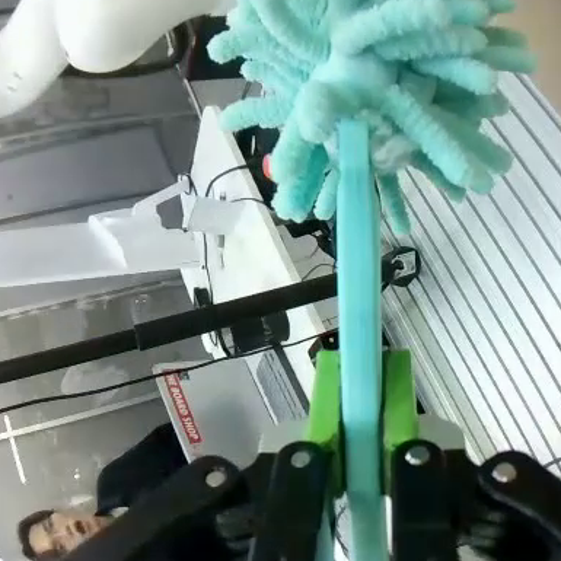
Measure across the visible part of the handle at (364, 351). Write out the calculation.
Actual span: about 1.0 cm
Opposite edges: (340, 352), (382, 351)
Apparent span = sqrt((382 - 340)^2 + (352 - 351)^2) = 42 px
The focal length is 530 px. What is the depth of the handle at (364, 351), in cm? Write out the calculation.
Depth = focal length * actual span / apparent span = 530 * 1.0 / 42 = 12.6 cm
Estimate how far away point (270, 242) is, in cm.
81.1
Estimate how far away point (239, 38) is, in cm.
13.2
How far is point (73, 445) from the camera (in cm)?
218.8
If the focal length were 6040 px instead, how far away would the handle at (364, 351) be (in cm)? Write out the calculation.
Depth = focal length * actual span / apparent span = 6040 * 1.0 / 42 = 143.8 cm
